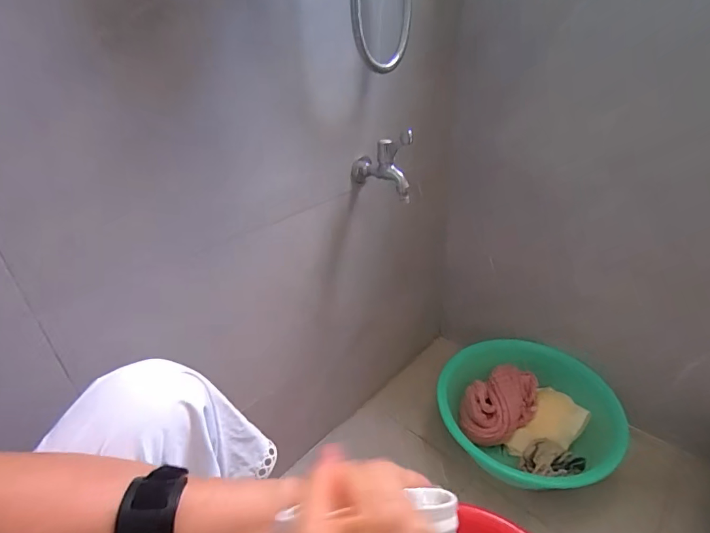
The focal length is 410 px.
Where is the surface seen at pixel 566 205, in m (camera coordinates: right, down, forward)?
(0.450, -0.130, 0.837)

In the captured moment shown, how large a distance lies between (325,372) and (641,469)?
0.666m

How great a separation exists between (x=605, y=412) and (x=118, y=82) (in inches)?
38.69

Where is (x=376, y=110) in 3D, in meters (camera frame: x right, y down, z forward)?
(0.034, -0.241, 0.629)

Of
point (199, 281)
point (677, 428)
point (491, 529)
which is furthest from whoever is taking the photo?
point (677, 428)

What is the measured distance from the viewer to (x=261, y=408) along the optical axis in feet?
2.186

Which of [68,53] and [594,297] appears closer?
[68,53]

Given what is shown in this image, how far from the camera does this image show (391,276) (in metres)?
0.885

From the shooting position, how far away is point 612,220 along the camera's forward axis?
80.9cm

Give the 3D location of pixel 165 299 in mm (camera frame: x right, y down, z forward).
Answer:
(-245, 44, 541)

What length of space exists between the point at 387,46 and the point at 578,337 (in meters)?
0.727

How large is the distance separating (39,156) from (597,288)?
37.81 inches

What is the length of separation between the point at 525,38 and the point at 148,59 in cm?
59.6

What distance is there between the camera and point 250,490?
29.8 cm

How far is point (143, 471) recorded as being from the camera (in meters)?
0.303

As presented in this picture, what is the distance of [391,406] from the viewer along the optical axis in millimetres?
937

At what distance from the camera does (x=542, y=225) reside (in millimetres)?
868

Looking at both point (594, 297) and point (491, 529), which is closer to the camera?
point (491, 529)

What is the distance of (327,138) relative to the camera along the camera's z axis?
616 millimetres

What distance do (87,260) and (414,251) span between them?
593 mm

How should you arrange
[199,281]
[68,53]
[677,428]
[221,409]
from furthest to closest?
[677,428] > [199,281] > [221,409] > [68,53]

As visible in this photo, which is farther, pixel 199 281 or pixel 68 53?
pixel 199 281

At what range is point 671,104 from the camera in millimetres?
672
